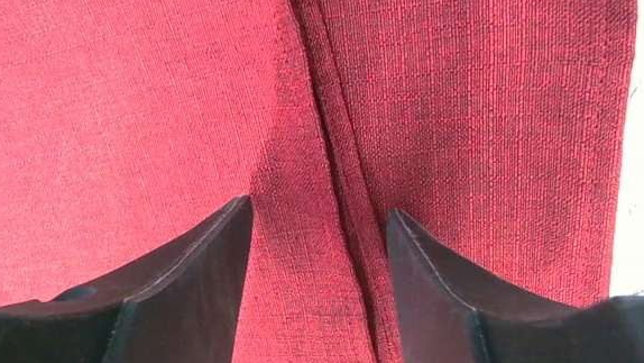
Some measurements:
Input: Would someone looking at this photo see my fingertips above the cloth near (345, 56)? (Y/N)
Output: N
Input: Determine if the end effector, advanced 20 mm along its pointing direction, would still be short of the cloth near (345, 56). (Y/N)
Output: Y
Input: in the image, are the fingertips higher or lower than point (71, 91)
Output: lower
